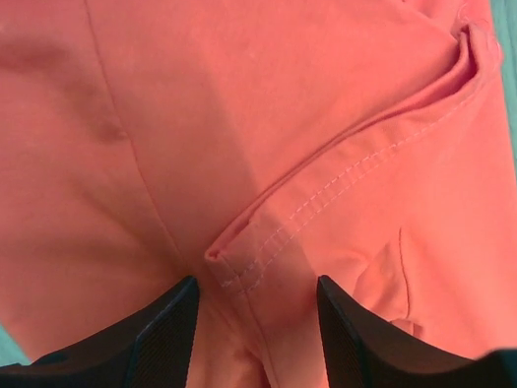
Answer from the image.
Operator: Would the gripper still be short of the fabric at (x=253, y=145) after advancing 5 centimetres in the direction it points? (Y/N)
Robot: N
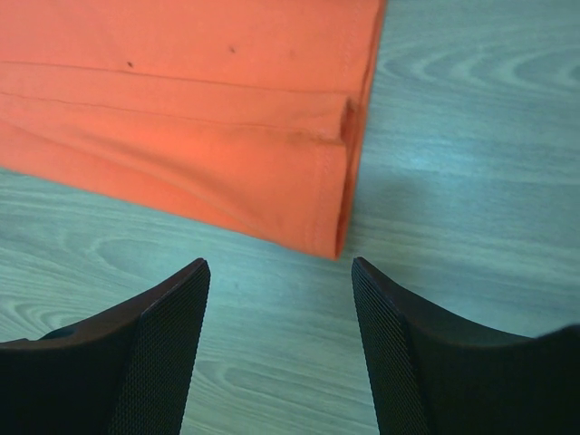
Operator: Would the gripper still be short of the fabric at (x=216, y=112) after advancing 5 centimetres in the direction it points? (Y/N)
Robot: Y
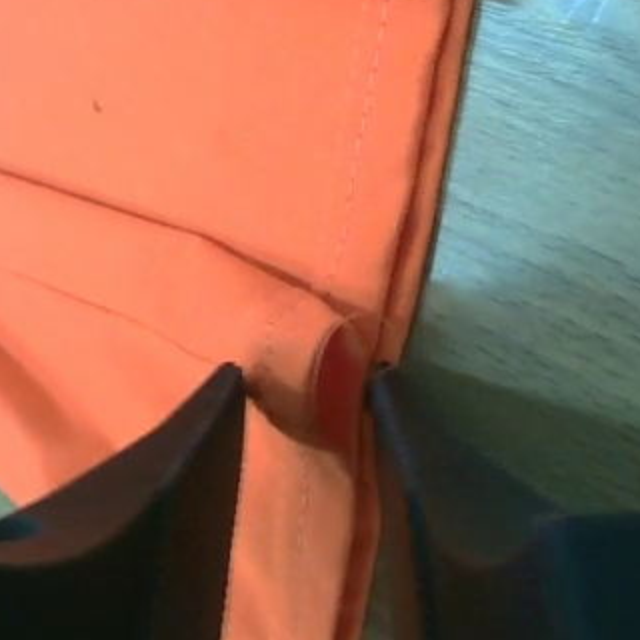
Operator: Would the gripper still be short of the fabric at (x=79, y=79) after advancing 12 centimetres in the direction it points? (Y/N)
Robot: N
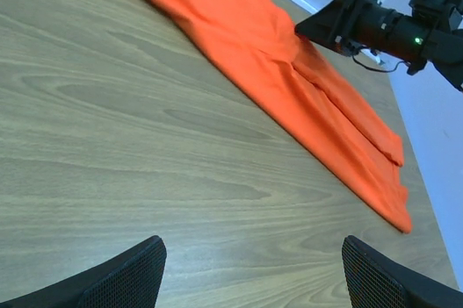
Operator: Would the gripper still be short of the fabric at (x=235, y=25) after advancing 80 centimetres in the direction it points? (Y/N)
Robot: N
